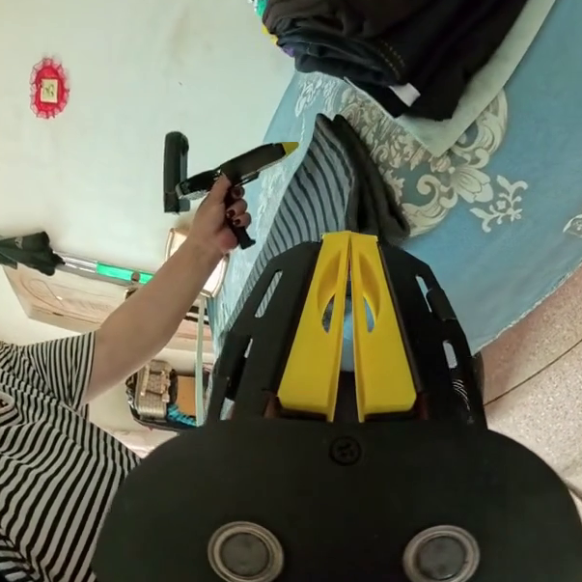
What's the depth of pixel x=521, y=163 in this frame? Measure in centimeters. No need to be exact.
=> 18 cm
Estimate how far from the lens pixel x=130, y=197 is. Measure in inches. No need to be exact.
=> 54 in
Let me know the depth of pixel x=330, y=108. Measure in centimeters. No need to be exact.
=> 54 cm
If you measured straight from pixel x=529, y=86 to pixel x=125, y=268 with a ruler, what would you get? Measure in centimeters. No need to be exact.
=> 220 cm
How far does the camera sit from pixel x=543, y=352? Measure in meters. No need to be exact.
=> 0.56 m
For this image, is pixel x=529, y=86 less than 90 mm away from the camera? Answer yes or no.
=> no
